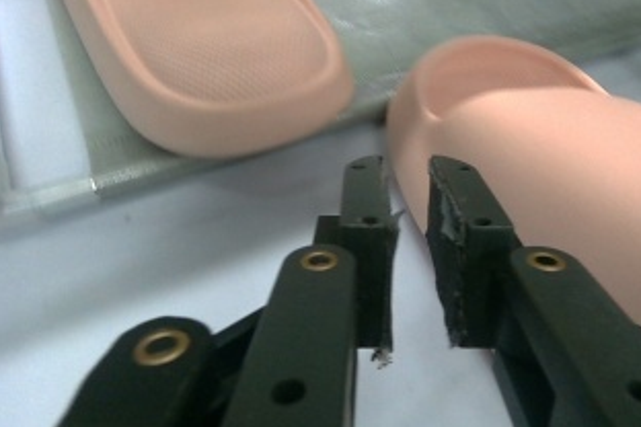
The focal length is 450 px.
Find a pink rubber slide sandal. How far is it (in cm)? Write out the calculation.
Location: (206, 33)
Edge pixels: (91, 56), (342, 56)
Size in pixels = 342 - 91 = 251 px
True size ≈ 9.2 cm
Depth = focal length * true size / size in pixels = 450 * 9.2 / 251 = 16.5 cm
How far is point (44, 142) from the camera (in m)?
0.165
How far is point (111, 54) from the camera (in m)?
0.153
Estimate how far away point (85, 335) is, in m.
0.132
